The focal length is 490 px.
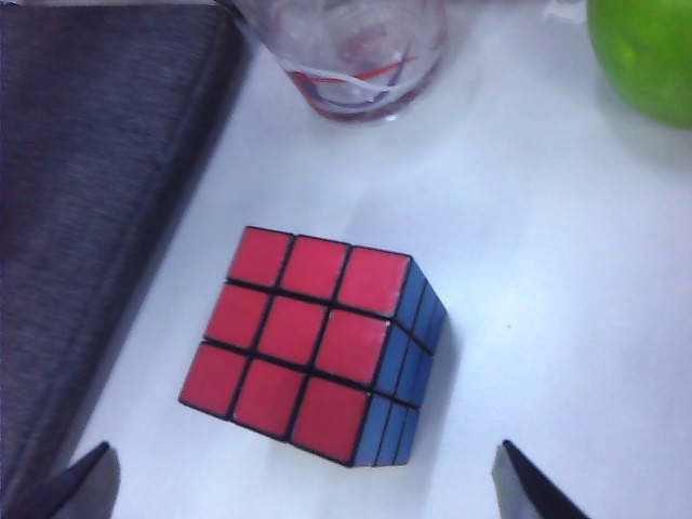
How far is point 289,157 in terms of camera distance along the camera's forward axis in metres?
0.24

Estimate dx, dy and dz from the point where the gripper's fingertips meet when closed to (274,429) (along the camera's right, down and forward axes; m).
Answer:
(-0.012, 0.008, 0.033)

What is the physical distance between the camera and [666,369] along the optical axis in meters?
0.15

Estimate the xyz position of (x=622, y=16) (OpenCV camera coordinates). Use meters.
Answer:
(0.080, -0.072, 0.147)

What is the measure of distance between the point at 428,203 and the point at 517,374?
7.5 cm

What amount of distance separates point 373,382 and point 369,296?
0.89 inches

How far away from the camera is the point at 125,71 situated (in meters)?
0.27

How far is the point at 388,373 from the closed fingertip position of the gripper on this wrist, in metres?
0.04

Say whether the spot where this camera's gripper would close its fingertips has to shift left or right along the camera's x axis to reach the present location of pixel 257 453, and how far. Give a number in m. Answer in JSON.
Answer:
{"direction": "left", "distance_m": 0.027}

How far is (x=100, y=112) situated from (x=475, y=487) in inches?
9.86

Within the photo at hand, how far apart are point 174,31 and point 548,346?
24.1cm

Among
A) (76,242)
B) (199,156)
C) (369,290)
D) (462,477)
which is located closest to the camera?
(369,290)

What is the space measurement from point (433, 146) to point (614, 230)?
0.08 metres

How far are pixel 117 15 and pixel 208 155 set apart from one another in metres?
0.11

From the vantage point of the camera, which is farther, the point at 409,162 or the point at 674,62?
the point at 409,162

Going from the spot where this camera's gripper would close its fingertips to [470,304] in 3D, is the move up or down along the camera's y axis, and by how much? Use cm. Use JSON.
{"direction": "up", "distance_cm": 2.0}

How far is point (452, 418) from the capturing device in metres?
0.17

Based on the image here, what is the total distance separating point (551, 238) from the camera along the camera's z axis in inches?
7.07

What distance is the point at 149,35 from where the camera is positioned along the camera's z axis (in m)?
0.27

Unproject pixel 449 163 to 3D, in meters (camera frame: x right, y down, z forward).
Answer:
(0.040, -0.039, 0.205)

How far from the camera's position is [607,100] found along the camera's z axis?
7.54 inches

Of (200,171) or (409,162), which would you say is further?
(200,171)

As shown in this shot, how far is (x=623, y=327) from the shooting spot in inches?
6.35

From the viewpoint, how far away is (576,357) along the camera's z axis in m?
0.16

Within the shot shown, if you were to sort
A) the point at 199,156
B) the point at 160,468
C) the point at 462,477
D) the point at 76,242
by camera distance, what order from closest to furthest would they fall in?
the point at 462,477 → the point at 160,468 → the point at 76,242 → the point at 199,156

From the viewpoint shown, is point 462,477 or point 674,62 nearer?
point 674,62

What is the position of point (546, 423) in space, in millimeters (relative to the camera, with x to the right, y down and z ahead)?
(62, 53, 159)
